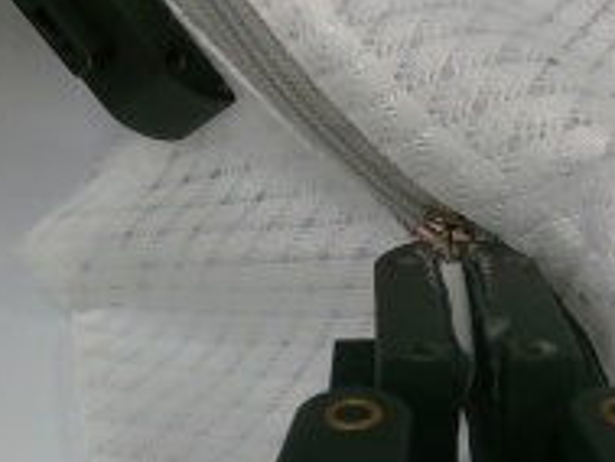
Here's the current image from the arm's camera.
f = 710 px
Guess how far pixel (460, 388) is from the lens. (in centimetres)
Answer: 7.6 cm.
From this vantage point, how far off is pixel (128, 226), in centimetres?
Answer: 14.6 cm.
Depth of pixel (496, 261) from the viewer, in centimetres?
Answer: 9.1 cm.
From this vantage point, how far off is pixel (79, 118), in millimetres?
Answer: 191 mm.
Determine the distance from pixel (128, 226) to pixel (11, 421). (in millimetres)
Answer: 49 mm.
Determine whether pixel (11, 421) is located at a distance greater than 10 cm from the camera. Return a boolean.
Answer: True
